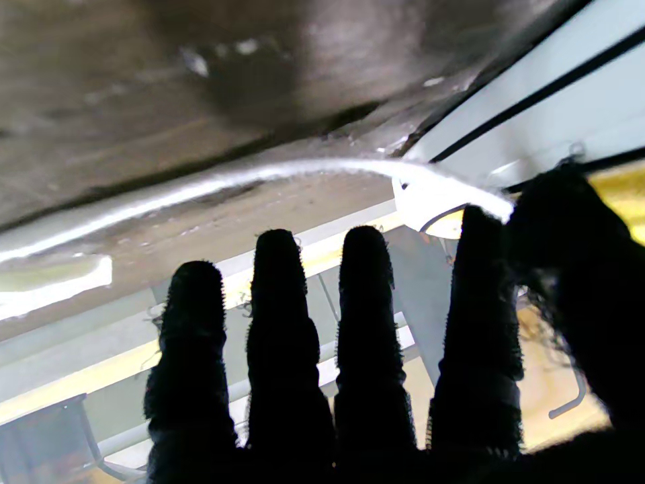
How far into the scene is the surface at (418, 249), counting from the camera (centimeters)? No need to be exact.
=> I'd estimate 49 centimeters.
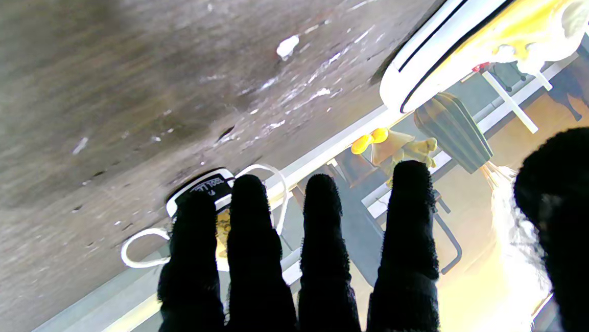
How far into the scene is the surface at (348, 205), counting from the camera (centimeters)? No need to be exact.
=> I'd estimate 53 centimeters.
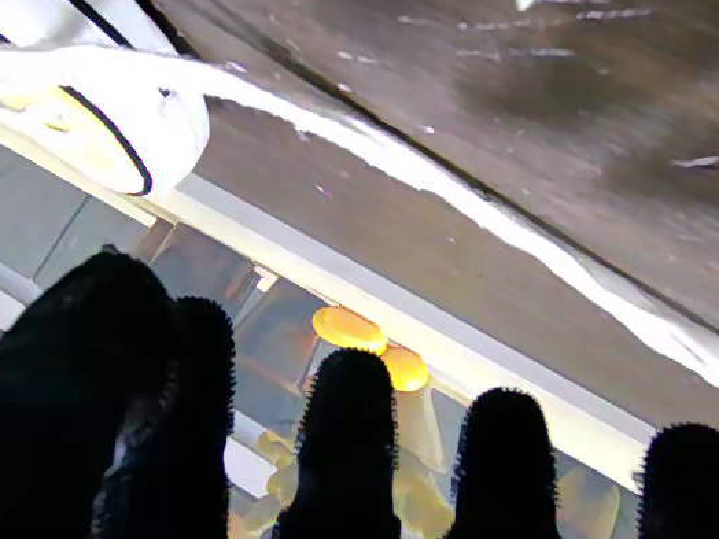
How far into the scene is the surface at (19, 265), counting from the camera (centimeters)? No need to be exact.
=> I'd estimate 57 centimeters.
